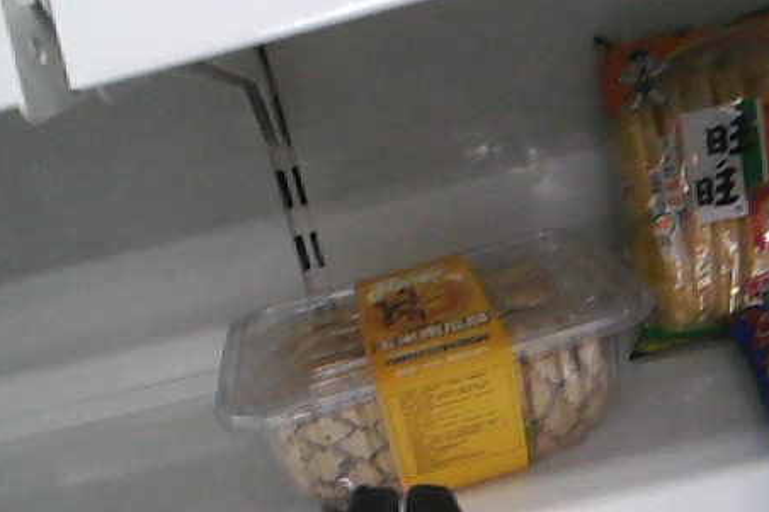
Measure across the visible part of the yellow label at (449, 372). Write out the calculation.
Physical size ≈ 7.1 cm
Opposite edges: (379, 392), (513, 355)
Size in the image = √((513 - 379)² + (392 - 355)²) = 139 px
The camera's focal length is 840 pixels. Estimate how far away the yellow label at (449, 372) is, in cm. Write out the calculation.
Distance = focal length · physical size / size in the image = 840 · 7.1 / 139 = 42.9 cm
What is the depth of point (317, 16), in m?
0.200
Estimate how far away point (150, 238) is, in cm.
61.8
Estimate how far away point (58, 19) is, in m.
0.200
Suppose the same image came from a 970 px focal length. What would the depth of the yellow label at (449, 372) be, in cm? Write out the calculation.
Distance = focal length · physical size / size in the image = 970 · 7.1 / 139 = 49.5 cm
